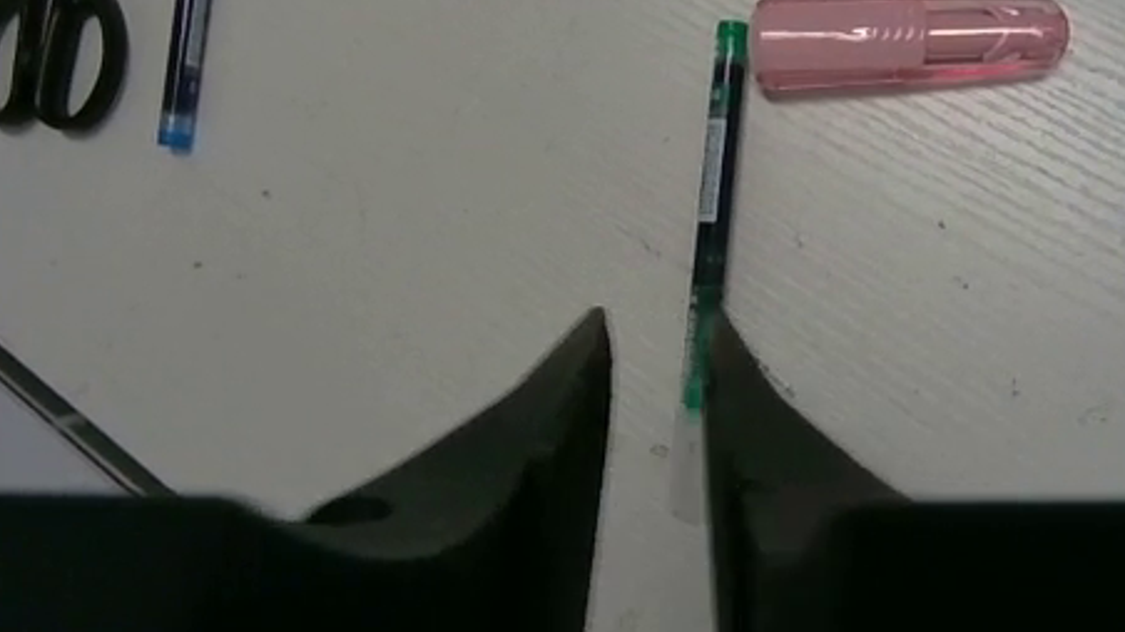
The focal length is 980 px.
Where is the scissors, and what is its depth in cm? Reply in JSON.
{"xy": [53, 23], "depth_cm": 34.0}
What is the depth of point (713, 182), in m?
0.28
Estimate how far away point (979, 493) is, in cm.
26.2
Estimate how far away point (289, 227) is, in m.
0.32
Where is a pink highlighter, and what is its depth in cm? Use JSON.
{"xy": [907, 41], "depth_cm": 26.4}
